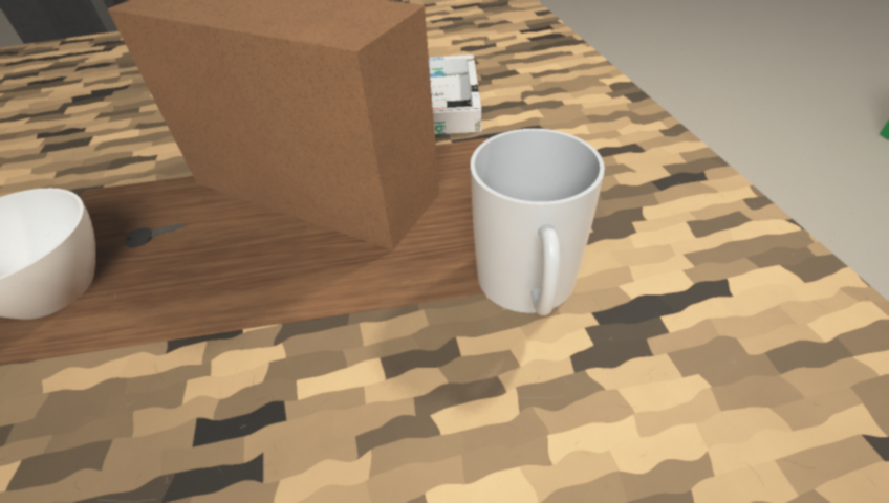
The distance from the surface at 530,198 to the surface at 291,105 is 192 millimeters.
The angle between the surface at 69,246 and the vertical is 8°.
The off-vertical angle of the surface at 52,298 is 26°.
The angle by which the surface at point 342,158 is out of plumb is 0°.
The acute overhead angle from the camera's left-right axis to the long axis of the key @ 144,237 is 21°.
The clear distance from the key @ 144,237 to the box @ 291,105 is 52 millimeters.
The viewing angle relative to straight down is 45°.
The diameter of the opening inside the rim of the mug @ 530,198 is 79 millimeters.
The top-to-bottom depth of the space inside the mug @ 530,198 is 102 millimeters.
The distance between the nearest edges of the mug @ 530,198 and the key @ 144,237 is 277 millimeters.
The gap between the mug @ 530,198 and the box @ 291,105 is 69 millimeters.
